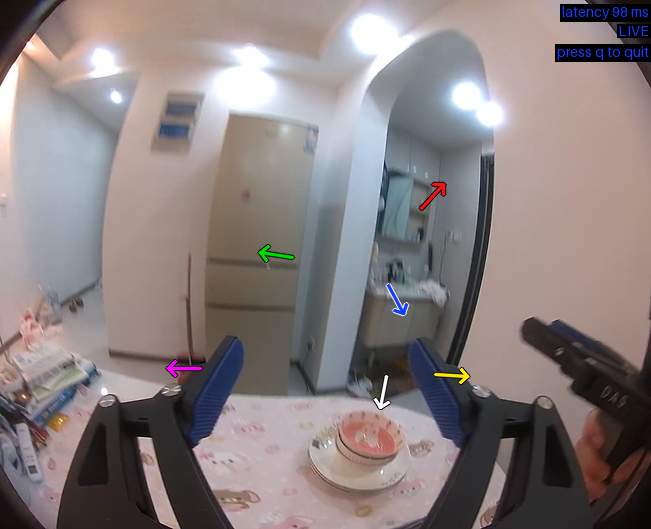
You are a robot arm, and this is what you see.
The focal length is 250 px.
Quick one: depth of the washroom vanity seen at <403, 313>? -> About 1.82 metres.
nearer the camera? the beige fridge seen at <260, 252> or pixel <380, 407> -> Pixel <380, 407>.
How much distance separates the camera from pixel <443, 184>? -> About 2.26 metres.
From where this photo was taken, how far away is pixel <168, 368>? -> About 1.56 metres.
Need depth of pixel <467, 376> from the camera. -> About 0.64 metres.
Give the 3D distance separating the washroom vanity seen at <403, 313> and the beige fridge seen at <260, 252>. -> About 1.16 metres.
